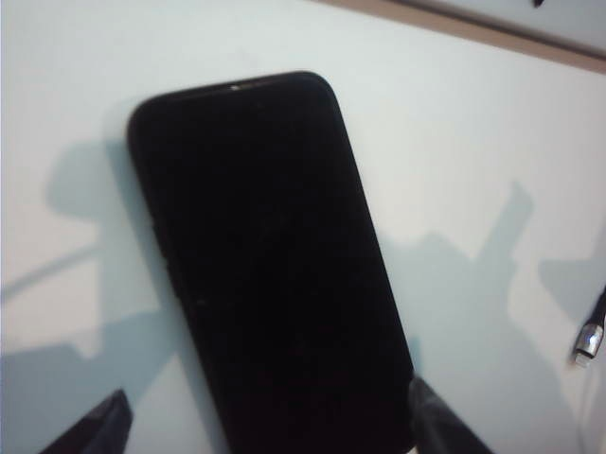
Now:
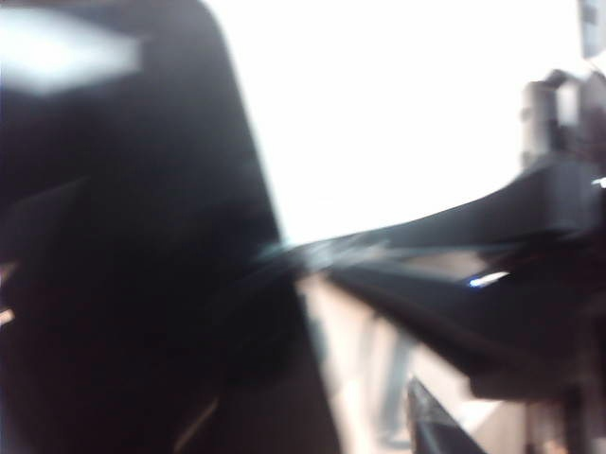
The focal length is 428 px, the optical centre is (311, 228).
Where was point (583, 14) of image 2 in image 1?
out of view
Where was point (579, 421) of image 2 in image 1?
out of view
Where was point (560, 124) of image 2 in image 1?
out of view
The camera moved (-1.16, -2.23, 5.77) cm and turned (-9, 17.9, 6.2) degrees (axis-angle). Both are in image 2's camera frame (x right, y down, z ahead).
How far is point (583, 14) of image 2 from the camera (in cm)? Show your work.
Match in image 1: out of view, so can't triangulate
Estimated depth ~ 36.1 cm
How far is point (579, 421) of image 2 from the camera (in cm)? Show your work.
Match in image 1: out of view, so can't triangulate
Estimated depth ~ 12.6 cm
